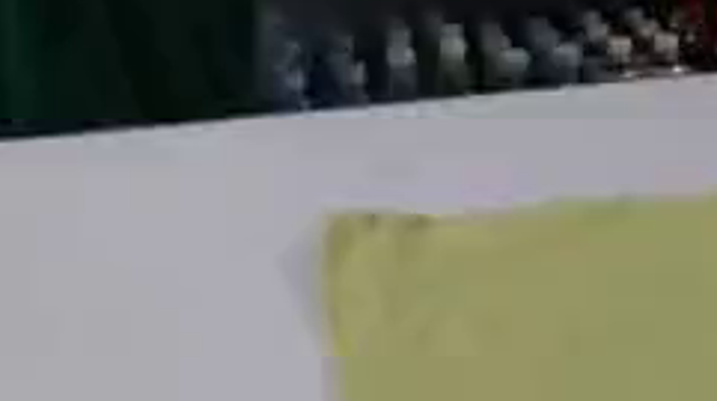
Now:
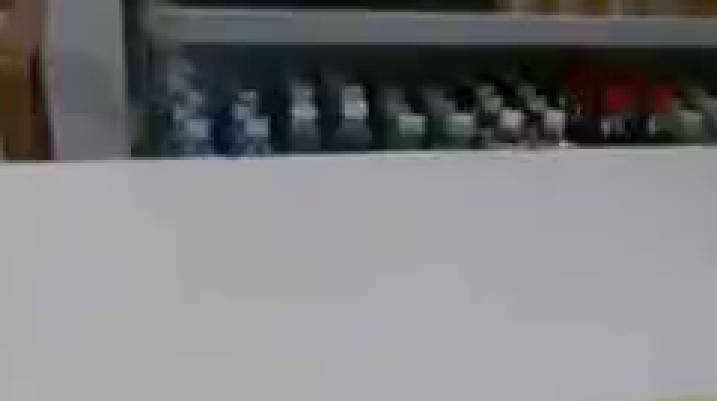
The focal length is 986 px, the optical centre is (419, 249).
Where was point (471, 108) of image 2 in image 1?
[576, 38]
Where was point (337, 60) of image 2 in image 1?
out of view
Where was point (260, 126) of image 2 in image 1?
[356, 74]
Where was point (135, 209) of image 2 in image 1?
[210, 176]
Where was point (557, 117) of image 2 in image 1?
[669, 41]
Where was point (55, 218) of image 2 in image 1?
[126, 191]
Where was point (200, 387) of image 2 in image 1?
[277, 380]
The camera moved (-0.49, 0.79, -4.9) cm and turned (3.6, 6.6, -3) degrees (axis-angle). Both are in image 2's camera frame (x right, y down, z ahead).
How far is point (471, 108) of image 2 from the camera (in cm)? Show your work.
Same point in image 1: (576, 38)
Lens distortion: small
Without the rotation = (576, 38) rotated by (-3.6, -6.6, 3) degrees = (469, 110)
Parallax in x = 469 − 471 = -2 px, too small to triangulate
Depth ≈ 146.3 cm
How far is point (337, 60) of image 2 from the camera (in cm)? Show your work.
Same point in image 1: out of view, so can't triangulate
Depth ≈ 148.8 cm
